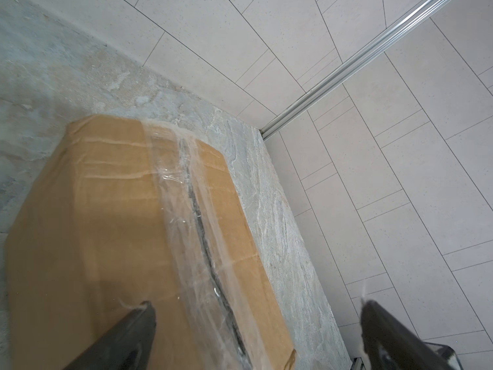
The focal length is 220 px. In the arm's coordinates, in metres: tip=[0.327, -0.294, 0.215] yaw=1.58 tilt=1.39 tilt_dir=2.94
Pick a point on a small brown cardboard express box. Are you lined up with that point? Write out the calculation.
Small brown cardboard express box: pixel (98, 220)
Going straight down, the gripper lands: below the image
Error right in the image ≈ -0.064 m
Error up in the image ≈ 0.038 m
Image right, in the arm's axes = (cos(yaw), sin(yaw)) = (cos(1.58), sin(1.58)) = (-0.009, 1.000)
Image up, in the arm's axes = (-sin(yaw), cos(yaw)) = (-1.000, -0.009)
Move = error right * image right + error up * image up = -0.064 * (-0.009, 1.000) + 0.038 * (-1.000, -0.009) = (-0.037, -0.064) m
Target = tip + move = (0.327, -0.294) + (-0.037, -0.064) = (0.290, -0.358) m
Distance to move = sqrt((-0.037)^2 + (-0.064)^2) = 0.074 m
Lined up (within 0.02 m)? 0.074 >= 0.02, so no
